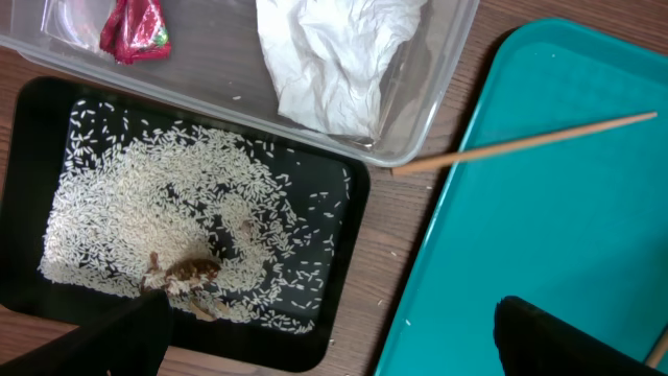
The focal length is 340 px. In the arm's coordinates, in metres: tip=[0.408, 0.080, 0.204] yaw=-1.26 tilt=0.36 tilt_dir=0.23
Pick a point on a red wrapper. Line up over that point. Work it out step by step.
Red wrapper: pixel (133, 38)
Where the gripper would land: (326, 205)
Offset right in the image: about -0.150 m
Offset up in the image: about 0.133 m
Image right, in the arm's axes = (cos(yaw), sin(yaw)) = (cos(-1.26), sin(-1.26)) = (0.306, -0.952)
Image up, in the arm's axes = (-sin(yaw), cos(yaw)) = (0.952, 0.306)
Move = offset right * image right + offset up * image up = -0.150 * (0.306, -0.952) + 0.133 * (0.952, 0.306) = (0.081, 0.183) m
Goal = tip + move = (0.408, 0.080) + (0.081, 0.183) = (0.489, 0.263) m
Distance to move = sqrt(0.081^2 + 0.183^2) = 0.200 m
Lined up before moving (within 0.02 m)? 0.200 >= 0.02, so no
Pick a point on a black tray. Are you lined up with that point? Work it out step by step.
Black tray: pixel (246, 343)
Where the gripper would land: (326, 205)
Offset right in the image: about -0.074 m
Offset up in the image: about -0.131 m
Image right, in the arm's axes = (cos(yaw), sin(yaw)) = (cos(-1.26), sin(-1.26)) = (0.306, -0.952)
Image up, in the arm's axes = (-sin(yaw), cos(yaw)) = (0.952, 0.306)
Move = offset right * image right + offset up * image up = -0.074 * (0.306, -0.952) + (-0.131) * (0.952, 0.306) = (-0.147, 0.030) m
Goal = tip + move = (0.408, 0.080) + (-0.147, 0.030) = (0.261, 0.110) m
Distance to move = sqrt((-0.147)^2 + 0.030^2) = 0.150 m
Lined up (within 0.02 m)? 0.150 >= 0.02, so no
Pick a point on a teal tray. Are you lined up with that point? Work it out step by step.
Teal tray: pixel (548, 230)
Where the gripper would land: (326, 205)
Offset right in the image: about 0.205 m
Offset up in the image: about -0.023 m
Image right, in the arm's axes = (cos(yaw), sin(yaw)) = (cos(-1.26), sin(-1.26)) = (0.306, -0.952)
Image up, in the arm's axes = (-sin(yaw), cos(yaw)) = (0.952, 0.306)
Move = offset right * image right + offset up * image up = 0.205 * (0.306, -0.952) + (-0.023) * (0.952, 0.306) = (0.041, -0.202) m
Goal = tip + move = (0.408, 0.080) + (0.041, -0.202) = (0.449, -0.122) m
Distance to move = sqrt(0.041^2 + (-0.202)^2) = 0.206 m
Lined up (within 0.02 m)? 0.206 >= 0.02, so no
